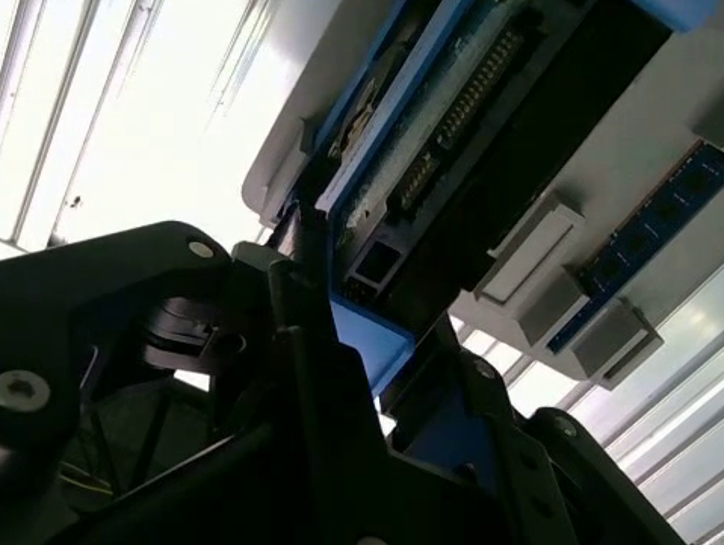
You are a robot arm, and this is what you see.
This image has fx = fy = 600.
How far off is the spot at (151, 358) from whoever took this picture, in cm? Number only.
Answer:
10.1
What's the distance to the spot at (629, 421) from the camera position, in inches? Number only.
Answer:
13.8
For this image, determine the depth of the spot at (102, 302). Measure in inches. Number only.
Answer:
3.3
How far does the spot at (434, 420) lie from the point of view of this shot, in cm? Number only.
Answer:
11.9
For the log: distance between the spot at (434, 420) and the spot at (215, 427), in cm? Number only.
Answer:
4.5
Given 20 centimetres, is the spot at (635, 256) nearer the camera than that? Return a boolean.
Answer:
False
